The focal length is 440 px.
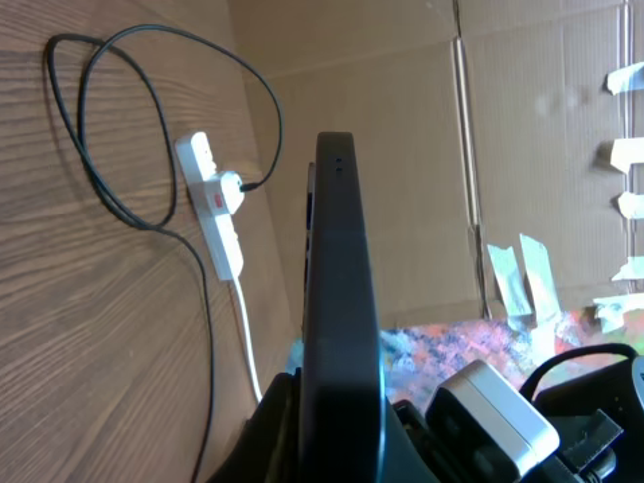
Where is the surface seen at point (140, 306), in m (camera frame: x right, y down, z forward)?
(-0.175, 0.062, 0.413)

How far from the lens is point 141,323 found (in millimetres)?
411

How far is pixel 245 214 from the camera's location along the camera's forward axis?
2.621 feet

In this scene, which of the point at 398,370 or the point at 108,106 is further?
the point at 398,370

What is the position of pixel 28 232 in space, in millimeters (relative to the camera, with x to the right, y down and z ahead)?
(-201, -6, 290)

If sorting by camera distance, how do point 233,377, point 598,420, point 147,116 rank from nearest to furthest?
1. point 598,420
2. point 147,116
3. point 233,377

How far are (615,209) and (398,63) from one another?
0.54m

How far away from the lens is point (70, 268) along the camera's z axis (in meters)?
0.33

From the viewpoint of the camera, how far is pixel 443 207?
95.6cm

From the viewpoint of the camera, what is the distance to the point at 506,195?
937mm

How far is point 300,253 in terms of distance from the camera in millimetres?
1012

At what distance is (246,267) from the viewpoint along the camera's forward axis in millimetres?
751

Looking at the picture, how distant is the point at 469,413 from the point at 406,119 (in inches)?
32.05

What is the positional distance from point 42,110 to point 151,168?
0.510 ft

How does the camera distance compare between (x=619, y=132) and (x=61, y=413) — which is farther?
(x=619, y=132)

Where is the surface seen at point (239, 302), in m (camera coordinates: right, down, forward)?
(-0.125, 0.091, 0.658)

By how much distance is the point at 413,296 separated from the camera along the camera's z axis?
1.01 m

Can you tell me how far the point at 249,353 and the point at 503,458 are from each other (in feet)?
1.81

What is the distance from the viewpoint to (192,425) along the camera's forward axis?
48.1cm

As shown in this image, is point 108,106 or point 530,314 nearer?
point 108,106

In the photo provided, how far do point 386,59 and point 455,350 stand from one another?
669 millimetres

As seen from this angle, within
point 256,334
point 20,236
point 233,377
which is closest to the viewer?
point 20,236

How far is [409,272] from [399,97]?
1.249 feet
